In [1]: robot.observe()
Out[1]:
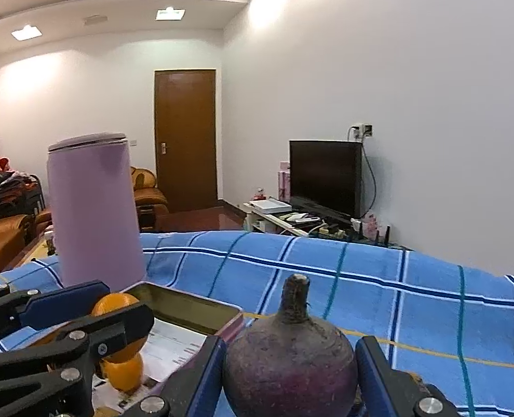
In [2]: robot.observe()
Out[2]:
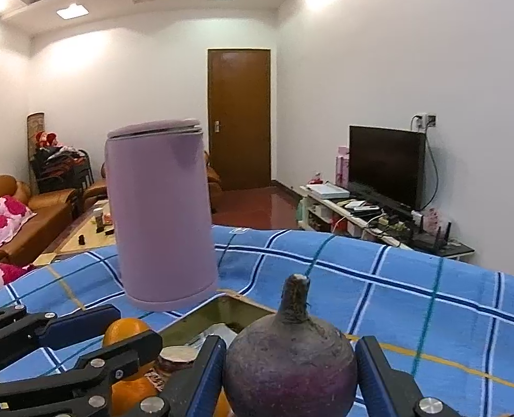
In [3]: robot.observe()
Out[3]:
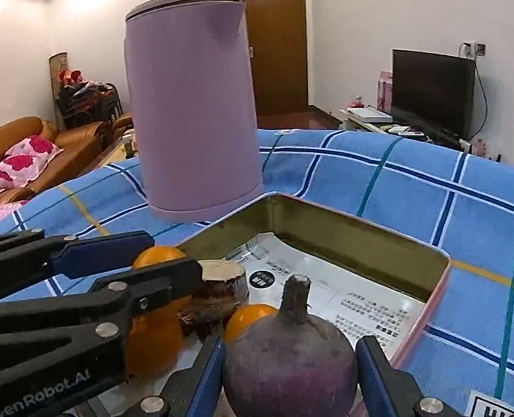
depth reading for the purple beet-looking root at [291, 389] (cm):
8
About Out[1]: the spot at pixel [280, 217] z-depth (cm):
219
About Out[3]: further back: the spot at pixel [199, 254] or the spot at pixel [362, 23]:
spot at pixel [362, 23]
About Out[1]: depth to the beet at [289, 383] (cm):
8
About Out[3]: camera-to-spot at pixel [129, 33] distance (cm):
26
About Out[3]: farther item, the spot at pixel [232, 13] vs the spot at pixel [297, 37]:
spot at pixel [297, 37]
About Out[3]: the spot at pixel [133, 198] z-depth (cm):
38
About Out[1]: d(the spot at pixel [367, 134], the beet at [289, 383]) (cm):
188
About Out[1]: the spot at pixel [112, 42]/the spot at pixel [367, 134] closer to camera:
spot at pixel [367, 134]
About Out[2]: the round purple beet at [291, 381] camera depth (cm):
8
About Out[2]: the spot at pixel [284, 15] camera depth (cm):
376
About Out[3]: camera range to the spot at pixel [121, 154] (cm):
178
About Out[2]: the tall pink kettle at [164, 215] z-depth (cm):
35
